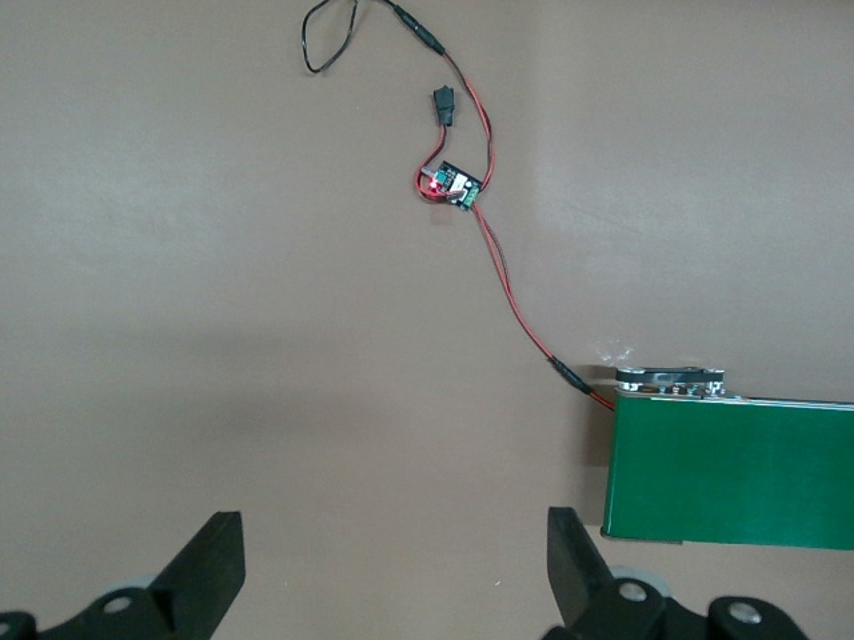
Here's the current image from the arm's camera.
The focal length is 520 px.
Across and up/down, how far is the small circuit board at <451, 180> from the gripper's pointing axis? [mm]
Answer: right by 31, up by 182
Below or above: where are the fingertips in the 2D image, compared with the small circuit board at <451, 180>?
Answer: below
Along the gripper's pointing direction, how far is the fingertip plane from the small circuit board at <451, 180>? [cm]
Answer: 40.4
